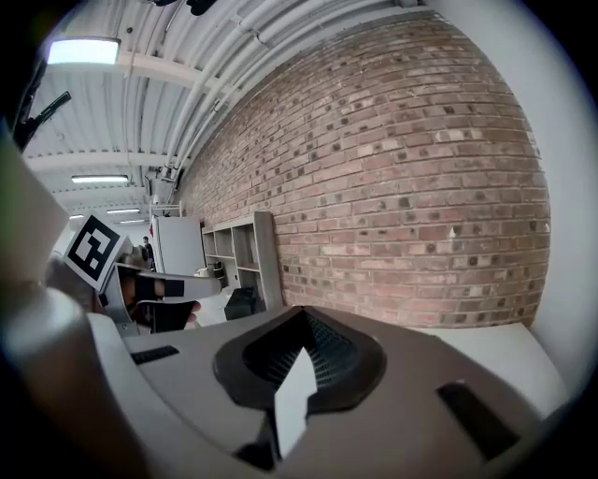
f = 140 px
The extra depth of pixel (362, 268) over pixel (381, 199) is 7.5 centimeters.
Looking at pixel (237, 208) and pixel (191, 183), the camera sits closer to pixel (237, 208).
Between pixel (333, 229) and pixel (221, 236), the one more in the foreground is pixel (333, 229).
